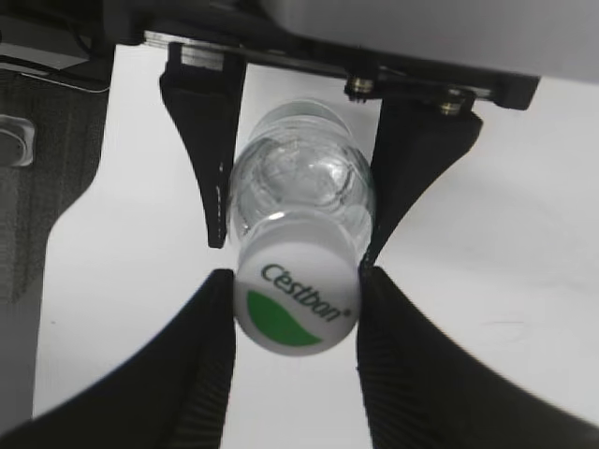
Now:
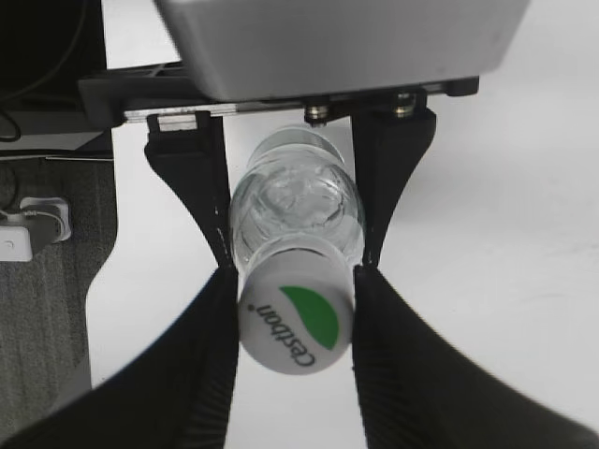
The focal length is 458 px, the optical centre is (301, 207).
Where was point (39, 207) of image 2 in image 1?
[3, 124]
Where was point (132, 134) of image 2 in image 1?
[137, 65]
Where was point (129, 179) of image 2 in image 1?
[123, 113]
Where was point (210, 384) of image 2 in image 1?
on the gripper
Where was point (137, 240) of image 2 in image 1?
[118, 182]
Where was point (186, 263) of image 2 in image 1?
[167, 217]
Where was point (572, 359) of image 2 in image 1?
hidden
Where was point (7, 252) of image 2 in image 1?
out of view
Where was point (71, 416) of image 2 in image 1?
on the gripper
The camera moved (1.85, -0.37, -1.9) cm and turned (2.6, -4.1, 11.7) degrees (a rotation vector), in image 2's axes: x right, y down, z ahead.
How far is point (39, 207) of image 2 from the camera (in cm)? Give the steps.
In image 1: (3, 124)
Lens distortion: small
Without the rotation = (3, 124) rotated by (-2.6, 4.1, -11.7) degrees = (41, 204)
Parallax in y = 204 - 207 = -3 px, too small to triangulate
Depth by eye: about 121.2 cm
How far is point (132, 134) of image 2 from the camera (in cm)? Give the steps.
In image 1: (137, 65)
Lens distortion: small
Without the rotation = (137, 65) rotated by (-2.6, 4.1, -11.7) degrees = (152, 122)
Parallax in x = 152 - 132 = 20 px
Pixels from centre = 152 - 301 = -149 px
Depth = (focal length * move right - pixels from centre * move ahead) / parallax = (458 * 1.85 - (-149) * (-1.9)) / 20 = (847.3 - 283.1) / 20 = 564.2 / 20 = 28.2 cm
